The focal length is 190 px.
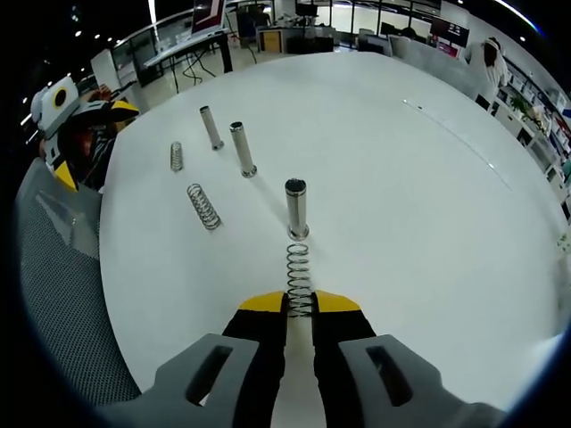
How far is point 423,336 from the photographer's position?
0.10m

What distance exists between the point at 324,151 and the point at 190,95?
409mm

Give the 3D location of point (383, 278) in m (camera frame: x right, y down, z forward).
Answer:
(0.069, 0.050, 0.126)

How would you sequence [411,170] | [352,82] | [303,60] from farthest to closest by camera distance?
[303,60] > [352,82] > [411,170]

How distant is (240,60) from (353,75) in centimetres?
391.1

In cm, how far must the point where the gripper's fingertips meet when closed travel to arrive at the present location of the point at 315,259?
3.2

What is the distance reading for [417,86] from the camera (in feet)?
1.28

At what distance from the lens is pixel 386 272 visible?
0.421ft

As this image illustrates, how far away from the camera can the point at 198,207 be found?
0.557 ft

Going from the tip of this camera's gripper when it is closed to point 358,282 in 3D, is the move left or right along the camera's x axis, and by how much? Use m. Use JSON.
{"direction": "right", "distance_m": 0.044}

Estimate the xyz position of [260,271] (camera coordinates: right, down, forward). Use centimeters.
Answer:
(-2.4, 4.4, 13.5)

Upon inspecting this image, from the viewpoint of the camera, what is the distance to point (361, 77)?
381 mm

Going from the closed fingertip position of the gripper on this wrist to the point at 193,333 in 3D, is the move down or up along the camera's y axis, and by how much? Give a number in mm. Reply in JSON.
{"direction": "down", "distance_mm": 30}

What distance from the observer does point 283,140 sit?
220 millimetres

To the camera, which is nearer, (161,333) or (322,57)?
(161,333)

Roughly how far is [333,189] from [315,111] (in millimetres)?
158

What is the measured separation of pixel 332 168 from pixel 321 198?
0.04m

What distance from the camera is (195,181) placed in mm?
191

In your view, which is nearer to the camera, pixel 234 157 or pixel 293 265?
pixel 293 265

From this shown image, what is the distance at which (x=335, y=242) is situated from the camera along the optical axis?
0.475 feet

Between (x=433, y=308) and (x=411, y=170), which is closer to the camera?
(x=433, y=308)

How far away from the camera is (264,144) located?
0.22m

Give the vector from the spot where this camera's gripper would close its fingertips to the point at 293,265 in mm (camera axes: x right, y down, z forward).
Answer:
(-3, -23, 11)

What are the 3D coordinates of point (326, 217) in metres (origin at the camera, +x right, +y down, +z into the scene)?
(0.028, 0.004, 0.158)

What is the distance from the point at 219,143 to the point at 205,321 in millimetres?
201

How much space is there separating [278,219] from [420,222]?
5.21 inches

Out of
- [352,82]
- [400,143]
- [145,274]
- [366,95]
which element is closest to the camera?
[145,274]
